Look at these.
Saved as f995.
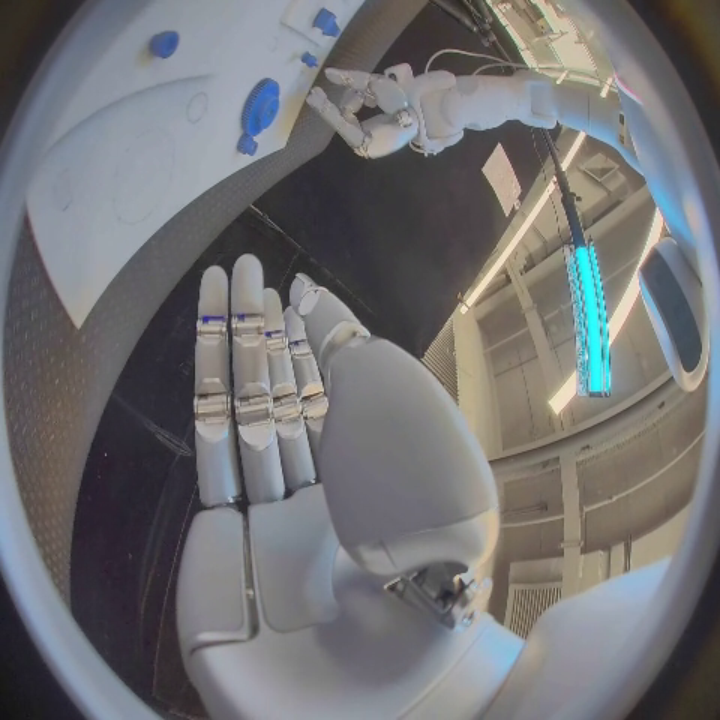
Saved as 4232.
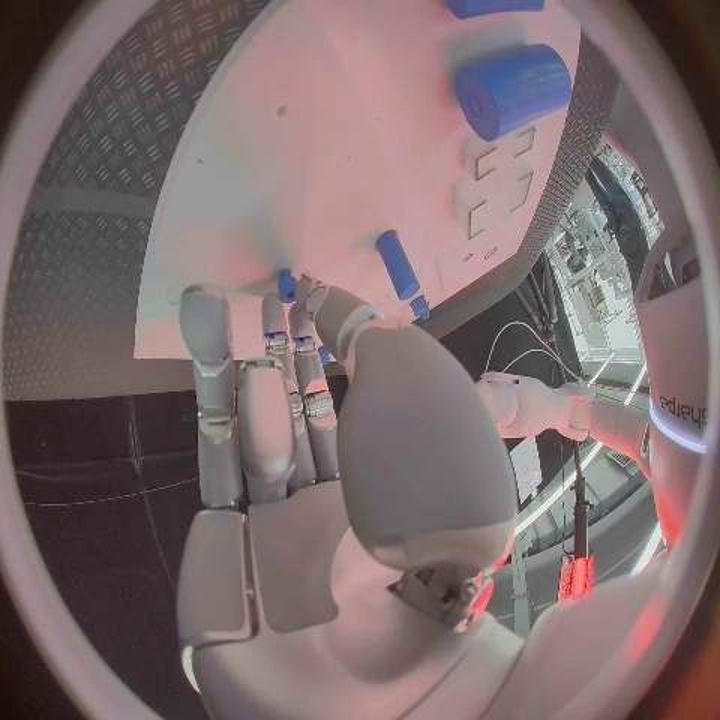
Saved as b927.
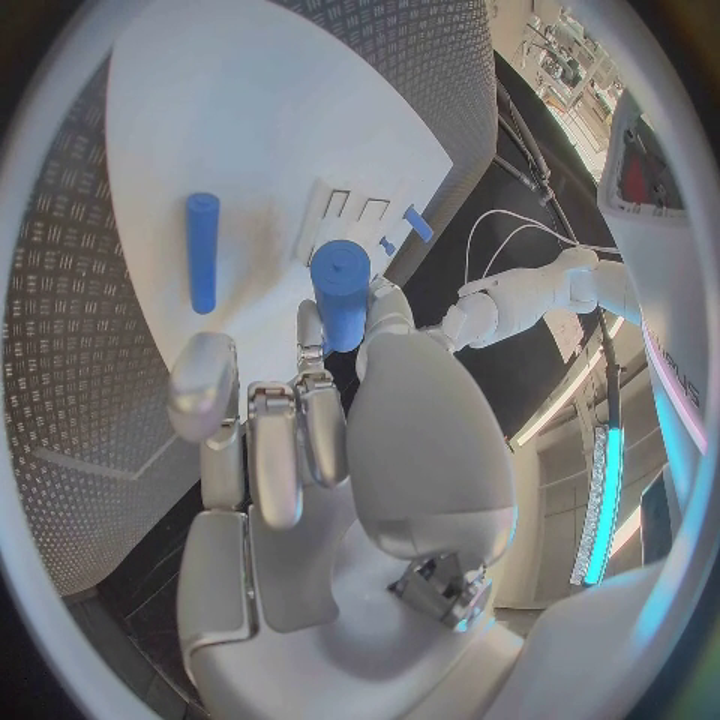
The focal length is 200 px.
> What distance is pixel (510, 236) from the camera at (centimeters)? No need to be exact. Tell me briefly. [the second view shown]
Roughly 22 cm from the viewpoint.
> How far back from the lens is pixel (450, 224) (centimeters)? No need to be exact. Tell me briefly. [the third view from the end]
It's roughly 91 cm from the lens.
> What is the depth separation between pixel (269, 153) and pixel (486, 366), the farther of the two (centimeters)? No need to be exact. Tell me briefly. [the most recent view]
Close to 87 cm.
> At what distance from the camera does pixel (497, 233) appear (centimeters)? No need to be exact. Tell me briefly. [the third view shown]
The camera is 61 cm from pixel (497, 233).
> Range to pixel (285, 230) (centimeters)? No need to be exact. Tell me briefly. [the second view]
10 cm.
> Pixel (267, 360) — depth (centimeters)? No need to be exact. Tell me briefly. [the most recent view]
23 cm, roughly.
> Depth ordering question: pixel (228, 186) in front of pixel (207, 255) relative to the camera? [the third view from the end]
yes
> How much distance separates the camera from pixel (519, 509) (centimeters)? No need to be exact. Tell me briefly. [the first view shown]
The depth is 158 cm.
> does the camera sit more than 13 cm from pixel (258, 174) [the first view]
yes
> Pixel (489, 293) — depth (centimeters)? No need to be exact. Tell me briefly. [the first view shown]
Roughly 268 cm from the viewpoint.
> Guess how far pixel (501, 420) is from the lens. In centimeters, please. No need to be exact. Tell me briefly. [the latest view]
Looks like 96 cm.
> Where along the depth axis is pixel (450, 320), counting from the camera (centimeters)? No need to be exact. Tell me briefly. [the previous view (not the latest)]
It's roughly 55 cm from the lens.
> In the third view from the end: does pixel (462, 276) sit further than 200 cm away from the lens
no
